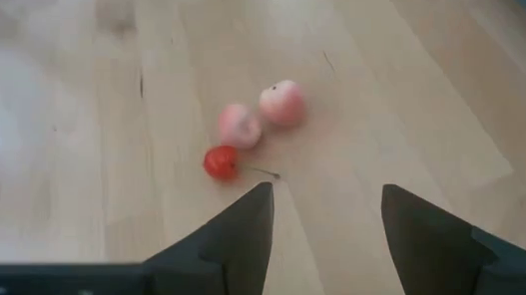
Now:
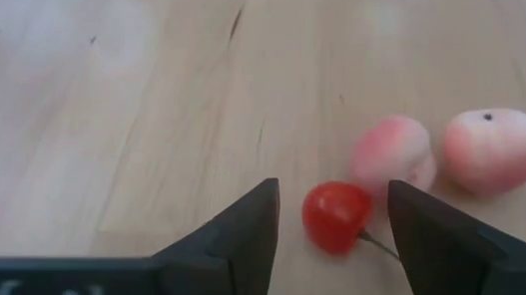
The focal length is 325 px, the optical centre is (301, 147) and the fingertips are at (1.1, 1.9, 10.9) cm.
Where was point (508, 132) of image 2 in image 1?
[281, 92]
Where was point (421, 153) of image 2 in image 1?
[243, 118]
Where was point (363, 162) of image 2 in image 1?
[221, 132]
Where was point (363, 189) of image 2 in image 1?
[227, 145]
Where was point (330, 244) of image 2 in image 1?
[221, 176]
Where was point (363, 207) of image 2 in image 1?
[230, 152]
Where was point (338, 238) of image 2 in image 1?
[224, 172]
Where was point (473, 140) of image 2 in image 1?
[268, 102]
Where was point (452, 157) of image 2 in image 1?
[265, 113]
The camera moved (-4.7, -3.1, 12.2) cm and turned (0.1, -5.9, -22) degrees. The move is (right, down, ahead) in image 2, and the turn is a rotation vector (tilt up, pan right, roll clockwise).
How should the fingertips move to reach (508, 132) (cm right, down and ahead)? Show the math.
In image 1: (281, 92)
Lens distortion: small
Corrected for the turn = (281, 92) rotated by (-0.1, 5.9, 22) degrees = (336, 95)
Parallax in x = 336 - 508 = -172 px
Pixels from centre = 336 - 301 = 35 px
Depth = (focal length * move right - pixels from centre * move ahead) / parallax = (325 * (-4.7) - 35 * 12.2) / (-172) = (-1527.5 - 427) / (-172) = -1954.5 / (-172) = 11.4 cm
Right of the camera = (x - centre x) * depth / focal length = (508 - 301) * 11.4 / 325 = 7.3 cm
Down from the camera = (y - centre y) * depth / focal length = (132 - 147) * 11.4 / 325 = -0.5 cm
Offset = (right, down, depth) - fingertips = (7.3, -0.5, 11.4) - (1.1, 1.9, 10.9) = (6.2, -2.4, 0.5) cm
Is that point where the fingertips would close? no
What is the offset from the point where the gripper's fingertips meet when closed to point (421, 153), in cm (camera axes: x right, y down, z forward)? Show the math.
In image 1: (243, 118)
Lens distortion: small
Corrected for the turn = (243, 118) rotated by (-0.1, 5.9, 22) degrees = (291, 106)
Parallax in x = 291 - 421 = -130 px
Pixels from centre = 291 - 301 = -10 px
Depth = (focal length * move right - pixels from centre * move ahead) / parallax = (325 * (-4.7) - (-10) * 12.2) / (-130) = (-1527.5 - (-122)) / (-130) = -1405.5 / (-130) = 10.8 cm
Right of the camera = (x - centre x) * depth / focal length = (421 - 301) * 10.8 / 325 = 4.0 cm
Down from the camera = (y - centre y) * depth / focal length = (153 - 147) * 10.8 / 325 = 0.2 cm
Offset = (right, down, depth) - fingertips = (4.0, 0.2, 10.8) - (1.1, 1.9, 10.9) = (2.9, -1.7, -0.1) cm
Is that point where the fingertips would close? maybe
